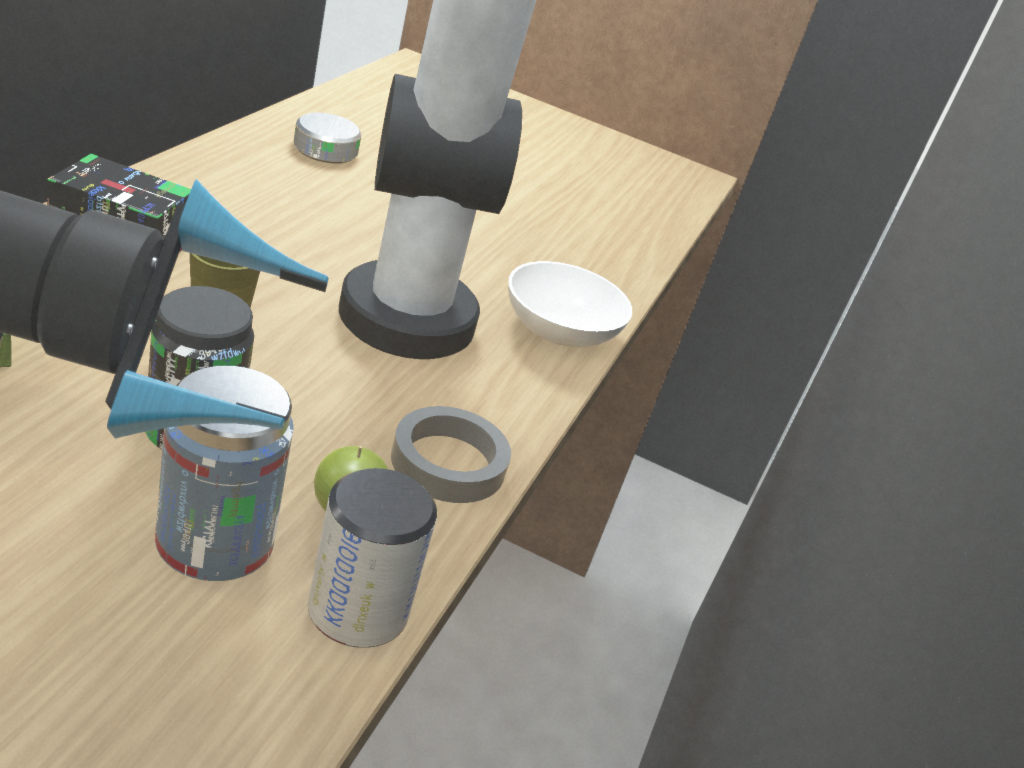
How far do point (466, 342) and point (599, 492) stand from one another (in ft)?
3.448

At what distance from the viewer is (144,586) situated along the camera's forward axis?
2.470 ft

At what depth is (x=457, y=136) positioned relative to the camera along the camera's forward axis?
95.3 centimetres

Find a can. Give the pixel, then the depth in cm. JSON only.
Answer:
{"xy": [327, 138], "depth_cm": 135.9}

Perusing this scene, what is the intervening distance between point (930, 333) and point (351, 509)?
1.495ft

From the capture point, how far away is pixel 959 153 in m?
1.167

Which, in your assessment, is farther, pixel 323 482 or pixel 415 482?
pixel 323 482

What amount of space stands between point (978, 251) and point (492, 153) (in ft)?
1.373

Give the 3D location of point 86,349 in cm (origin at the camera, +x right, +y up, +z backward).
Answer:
(-19.3, 1.6, -48.5)

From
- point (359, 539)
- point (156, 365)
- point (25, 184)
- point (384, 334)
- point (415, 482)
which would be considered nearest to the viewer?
point (359, 539)

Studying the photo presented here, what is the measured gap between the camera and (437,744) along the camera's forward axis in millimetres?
1788

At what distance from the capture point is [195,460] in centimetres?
70.3

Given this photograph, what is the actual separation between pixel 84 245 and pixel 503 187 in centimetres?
54.8

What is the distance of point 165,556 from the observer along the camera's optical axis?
765 mm

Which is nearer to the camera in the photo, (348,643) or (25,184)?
(348,643)

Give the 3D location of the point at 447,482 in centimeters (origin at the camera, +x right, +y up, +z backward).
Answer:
(-5.4, -8.2, -89.2)

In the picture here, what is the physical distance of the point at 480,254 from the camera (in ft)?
4.201

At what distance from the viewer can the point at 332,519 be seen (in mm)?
706
